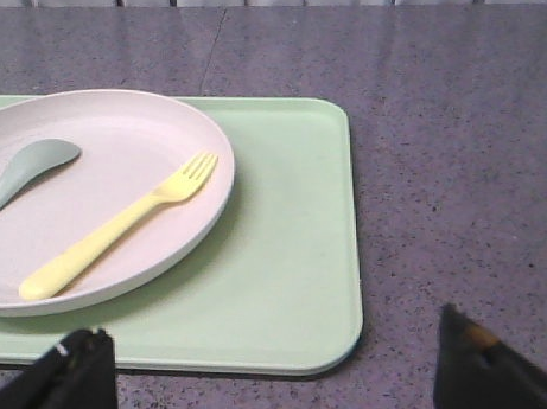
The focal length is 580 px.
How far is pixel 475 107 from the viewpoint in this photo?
0.501m

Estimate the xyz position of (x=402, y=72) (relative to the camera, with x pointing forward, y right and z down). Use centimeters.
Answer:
(55.2, 12.1, -12.3)

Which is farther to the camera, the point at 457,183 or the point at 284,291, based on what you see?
the point at 457,183

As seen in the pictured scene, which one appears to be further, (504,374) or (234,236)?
(234,236)

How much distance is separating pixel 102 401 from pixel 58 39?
1.973 feet

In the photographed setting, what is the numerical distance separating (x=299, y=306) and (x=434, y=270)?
0.087m

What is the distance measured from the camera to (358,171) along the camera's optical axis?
43.4cm

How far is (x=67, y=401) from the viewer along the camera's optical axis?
9.2cm

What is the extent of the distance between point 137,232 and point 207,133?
96 millimetres

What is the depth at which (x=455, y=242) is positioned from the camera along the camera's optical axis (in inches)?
14.71

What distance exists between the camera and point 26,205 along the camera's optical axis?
1.317 feet

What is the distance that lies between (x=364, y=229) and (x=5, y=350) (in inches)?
8.86

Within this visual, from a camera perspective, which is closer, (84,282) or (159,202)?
(84,282)

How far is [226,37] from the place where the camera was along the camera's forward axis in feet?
2.050

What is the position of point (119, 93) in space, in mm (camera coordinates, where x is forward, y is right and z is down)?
(467, -124, -89)

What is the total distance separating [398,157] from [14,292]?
0.926 ft

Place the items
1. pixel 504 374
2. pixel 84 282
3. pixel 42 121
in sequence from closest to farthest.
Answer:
pixel 504 374, pixel 84 282, pixel 42 121

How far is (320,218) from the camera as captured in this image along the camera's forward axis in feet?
1.281

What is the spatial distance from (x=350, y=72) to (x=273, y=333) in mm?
315

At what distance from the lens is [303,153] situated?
0.448 metres

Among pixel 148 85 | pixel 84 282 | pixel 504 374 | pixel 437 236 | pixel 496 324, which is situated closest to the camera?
pixel 504 374

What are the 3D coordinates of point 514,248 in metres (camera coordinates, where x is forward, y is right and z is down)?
(0.369, 0.149, 0.027)

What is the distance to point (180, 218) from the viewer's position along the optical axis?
39.1 centimetres
